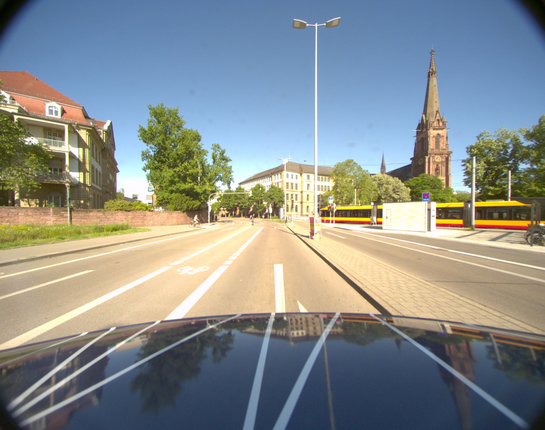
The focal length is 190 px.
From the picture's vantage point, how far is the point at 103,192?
129 feet

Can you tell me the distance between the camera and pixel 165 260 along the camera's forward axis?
24.6ft

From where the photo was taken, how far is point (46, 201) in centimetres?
2751

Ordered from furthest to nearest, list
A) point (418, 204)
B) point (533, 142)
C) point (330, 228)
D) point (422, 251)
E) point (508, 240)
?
point (533, 142) → point (330, 228) → point (418, 204) → point (508, 240) → point (422, 251)

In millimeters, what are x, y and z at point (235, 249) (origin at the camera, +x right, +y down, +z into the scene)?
(-1908, 1636, 9657)

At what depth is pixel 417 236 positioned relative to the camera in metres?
14.4

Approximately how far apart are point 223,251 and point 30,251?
29.6 ft

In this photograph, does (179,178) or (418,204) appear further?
(179,178)

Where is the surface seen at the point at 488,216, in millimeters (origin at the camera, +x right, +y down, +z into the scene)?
(24328, -104, 21654)

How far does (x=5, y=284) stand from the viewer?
5.19 metres

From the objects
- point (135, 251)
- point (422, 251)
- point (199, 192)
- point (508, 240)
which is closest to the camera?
point (422, 251)

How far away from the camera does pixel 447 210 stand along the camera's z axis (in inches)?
968

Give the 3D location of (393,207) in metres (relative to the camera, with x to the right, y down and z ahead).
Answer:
(12.04, -0.95, 19.20)

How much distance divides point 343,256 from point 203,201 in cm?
3418

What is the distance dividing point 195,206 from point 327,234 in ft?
77.3

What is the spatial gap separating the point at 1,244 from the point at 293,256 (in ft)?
49.3

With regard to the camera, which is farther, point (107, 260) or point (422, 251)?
point (422, 251)

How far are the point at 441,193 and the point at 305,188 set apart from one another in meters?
51.7

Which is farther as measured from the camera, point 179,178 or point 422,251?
point 179,178

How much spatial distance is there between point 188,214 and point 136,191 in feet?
195

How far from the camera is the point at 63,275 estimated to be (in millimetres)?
5874

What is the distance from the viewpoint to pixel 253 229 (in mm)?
22537

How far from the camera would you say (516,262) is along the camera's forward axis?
6.86 meters
